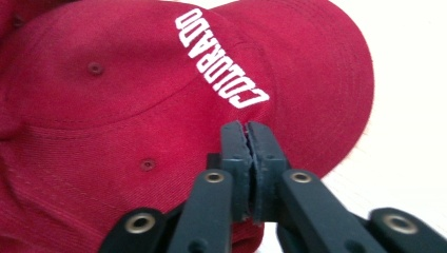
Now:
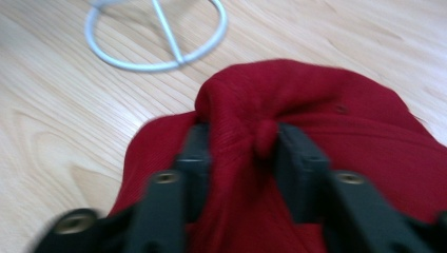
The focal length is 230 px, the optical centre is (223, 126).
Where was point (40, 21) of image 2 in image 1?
out of view
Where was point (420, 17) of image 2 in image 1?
out of view
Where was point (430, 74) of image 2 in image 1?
out of view
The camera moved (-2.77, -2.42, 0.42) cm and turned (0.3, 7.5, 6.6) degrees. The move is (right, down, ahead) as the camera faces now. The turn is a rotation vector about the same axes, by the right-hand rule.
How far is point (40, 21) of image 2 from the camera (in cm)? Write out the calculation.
Match in image 1: out of view, so can't triangulate
Estimated depth ≈ 22.8 cm
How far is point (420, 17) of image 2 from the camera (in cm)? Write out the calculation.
Match in image 1: out of view, so can't triangulate
Estimated depth ≈ 24.6 cm
